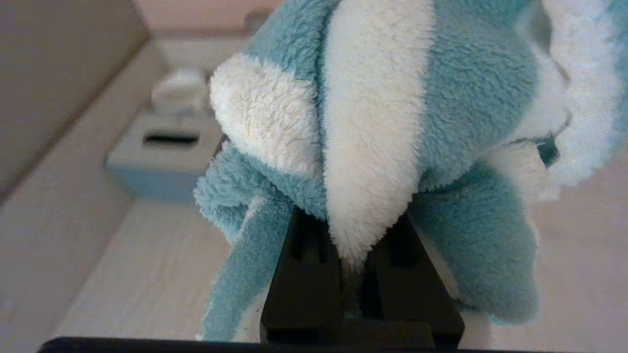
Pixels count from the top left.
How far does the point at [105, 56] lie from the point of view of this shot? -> 44.6cm
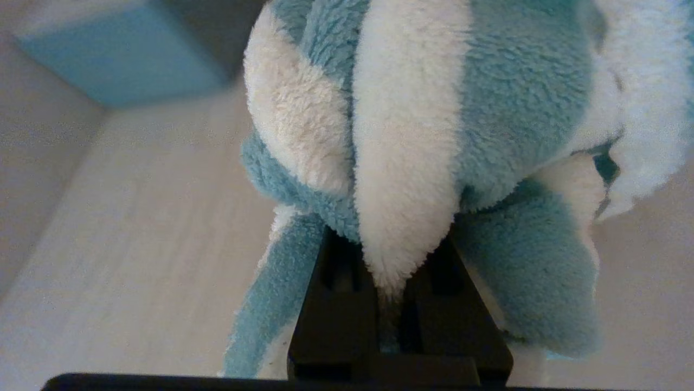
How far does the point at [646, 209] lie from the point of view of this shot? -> 20.7cm
